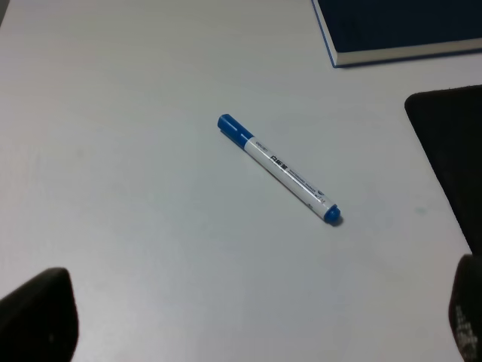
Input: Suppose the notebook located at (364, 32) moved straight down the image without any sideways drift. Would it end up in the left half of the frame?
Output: no
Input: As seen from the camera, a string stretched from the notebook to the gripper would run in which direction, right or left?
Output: left
